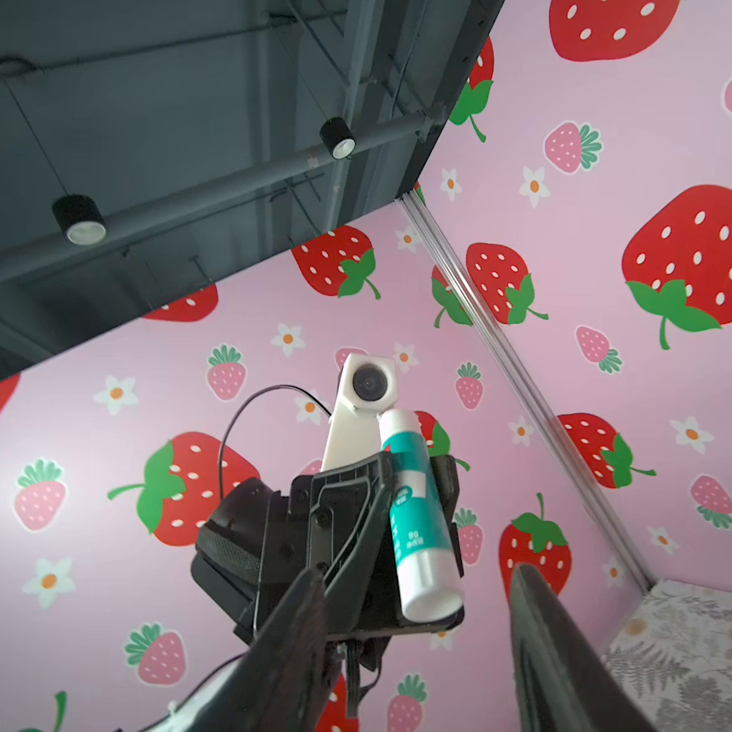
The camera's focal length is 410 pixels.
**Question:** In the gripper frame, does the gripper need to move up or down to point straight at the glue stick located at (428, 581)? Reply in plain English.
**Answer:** For pointing at the glue stick located at (428, 581), the required vertical shift in gripper coordinates is down.

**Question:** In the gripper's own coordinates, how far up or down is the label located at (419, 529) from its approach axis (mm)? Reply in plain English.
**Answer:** The gripper's vertical error to the label located at (419, 529), expressed in its own frame, is 29 mm down.

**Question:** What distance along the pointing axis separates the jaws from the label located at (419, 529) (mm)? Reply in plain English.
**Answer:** Counting only the direction the gripper points, the label located at (419, 529) is ahead of the jaw tips by 44 mm.

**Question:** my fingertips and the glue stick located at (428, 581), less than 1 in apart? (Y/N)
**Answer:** N

